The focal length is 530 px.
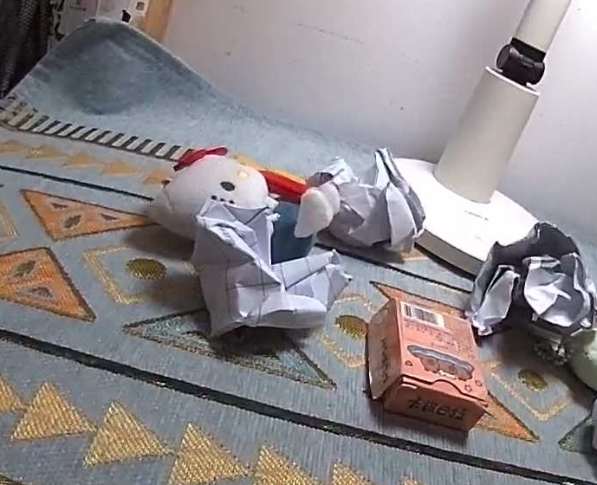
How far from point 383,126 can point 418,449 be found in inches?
12.56

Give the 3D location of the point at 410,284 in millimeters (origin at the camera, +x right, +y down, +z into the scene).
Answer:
(61, 22, 289)

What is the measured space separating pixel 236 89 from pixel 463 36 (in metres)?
0.193

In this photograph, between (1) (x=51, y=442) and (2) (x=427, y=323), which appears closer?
(1) (x=51, y=442)

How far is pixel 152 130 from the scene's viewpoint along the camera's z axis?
37.8 centimetres

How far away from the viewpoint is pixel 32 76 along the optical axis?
34.7 cm

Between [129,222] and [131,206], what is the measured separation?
17 mm

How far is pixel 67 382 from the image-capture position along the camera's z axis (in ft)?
0.551

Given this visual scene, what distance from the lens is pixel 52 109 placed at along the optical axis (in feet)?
1.176

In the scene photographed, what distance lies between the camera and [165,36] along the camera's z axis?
0.422 meters

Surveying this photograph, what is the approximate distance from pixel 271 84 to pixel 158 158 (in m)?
0.144

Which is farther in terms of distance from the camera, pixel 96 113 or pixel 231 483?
pixel 96 113

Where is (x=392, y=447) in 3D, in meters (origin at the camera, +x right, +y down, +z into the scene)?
(0.035, 0.075, 0.184)

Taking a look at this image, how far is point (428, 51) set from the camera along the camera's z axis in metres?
0.418

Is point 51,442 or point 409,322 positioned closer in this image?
point 51,442

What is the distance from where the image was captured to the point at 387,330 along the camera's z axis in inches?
8.75

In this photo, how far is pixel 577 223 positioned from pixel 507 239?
167mm

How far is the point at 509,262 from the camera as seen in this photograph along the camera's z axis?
0.277 meters

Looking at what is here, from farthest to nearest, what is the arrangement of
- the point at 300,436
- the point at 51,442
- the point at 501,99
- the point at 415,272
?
1. the point at 501,99
2. the point at 415,272
3. the point at 300,436
4. the point at 51,442

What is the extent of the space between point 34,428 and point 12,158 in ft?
0.677

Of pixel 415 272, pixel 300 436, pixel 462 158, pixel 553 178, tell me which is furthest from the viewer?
pixel 553 178

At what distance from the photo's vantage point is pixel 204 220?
21.1cm

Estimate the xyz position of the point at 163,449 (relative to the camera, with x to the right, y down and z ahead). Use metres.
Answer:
(-0.044, 0.064, 0.156)
